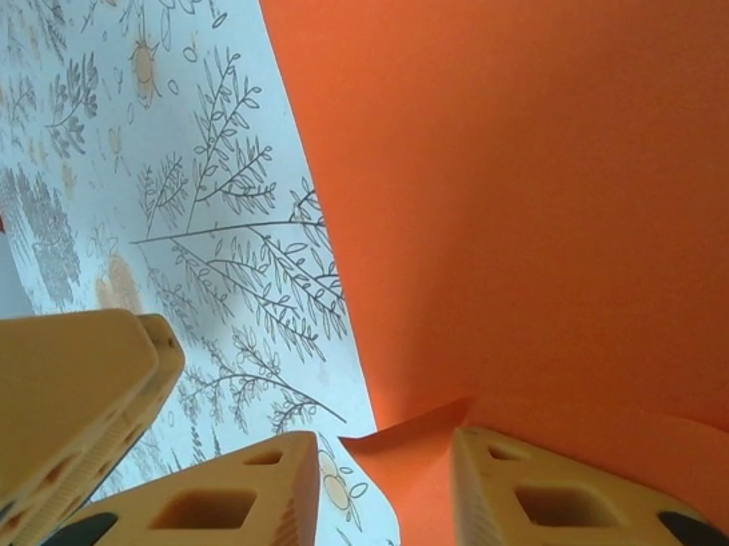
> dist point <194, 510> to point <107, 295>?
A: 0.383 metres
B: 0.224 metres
B
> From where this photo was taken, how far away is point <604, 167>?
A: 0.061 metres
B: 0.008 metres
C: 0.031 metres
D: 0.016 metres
A
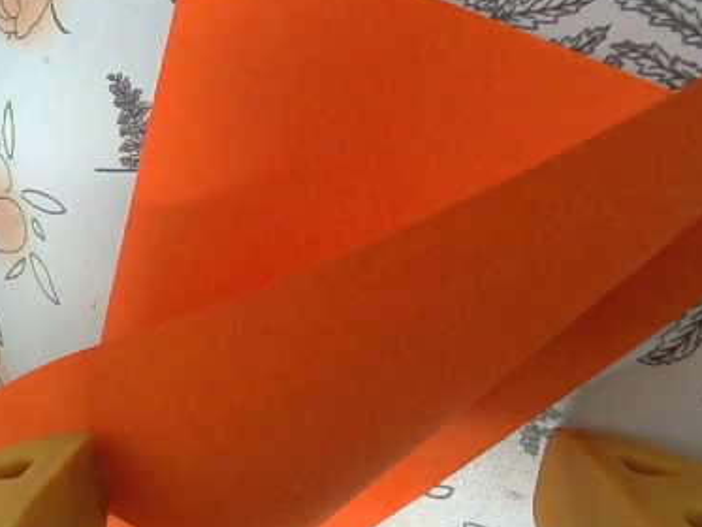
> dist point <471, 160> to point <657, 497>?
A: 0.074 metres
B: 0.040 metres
B
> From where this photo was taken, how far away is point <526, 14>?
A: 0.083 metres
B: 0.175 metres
A
